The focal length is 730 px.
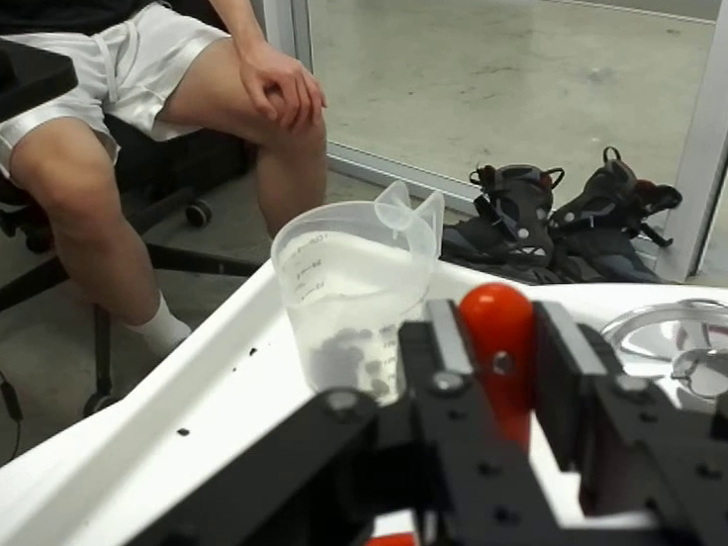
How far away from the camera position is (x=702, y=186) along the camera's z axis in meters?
1.54

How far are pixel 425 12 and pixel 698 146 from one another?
1.81m

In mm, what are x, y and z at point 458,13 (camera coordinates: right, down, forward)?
(390, -1076, 3008)

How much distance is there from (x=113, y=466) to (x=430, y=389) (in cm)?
26.6

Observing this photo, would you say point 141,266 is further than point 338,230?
Yes

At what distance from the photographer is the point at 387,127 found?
2236 mm

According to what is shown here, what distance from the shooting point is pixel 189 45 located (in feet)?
3.73

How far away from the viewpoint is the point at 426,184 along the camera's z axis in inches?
73.42

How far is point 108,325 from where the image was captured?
1.34 metres

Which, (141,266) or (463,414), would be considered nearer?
(463,414)

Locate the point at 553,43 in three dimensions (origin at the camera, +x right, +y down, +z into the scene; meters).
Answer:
(0.702, -0.855, 2.704)

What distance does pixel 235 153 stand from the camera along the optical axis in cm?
188.9

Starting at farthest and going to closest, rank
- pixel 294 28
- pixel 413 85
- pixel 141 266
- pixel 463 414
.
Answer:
pixel 413 85 → pixel 294 28 → pixel 141 266 → pixel 463 414

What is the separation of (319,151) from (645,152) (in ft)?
3.99

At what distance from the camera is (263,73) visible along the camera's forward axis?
1072mm

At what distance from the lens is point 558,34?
277.1 cm

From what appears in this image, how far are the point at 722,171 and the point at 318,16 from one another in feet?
6.54

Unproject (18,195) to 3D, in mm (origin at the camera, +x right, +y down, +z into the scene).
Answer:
(-512, -115, 1070)

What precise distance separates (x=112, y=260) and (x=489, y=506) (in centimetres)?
100.8

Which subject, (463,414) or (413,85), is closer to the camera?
(463,414)

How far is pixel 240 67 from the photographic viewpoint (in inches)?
43.02

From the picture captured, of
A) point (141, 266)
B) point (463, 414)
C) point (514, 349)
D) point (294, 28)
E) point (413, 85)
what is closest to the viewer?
point (463, 414)

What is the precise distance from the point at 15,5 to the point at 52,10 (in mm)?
52
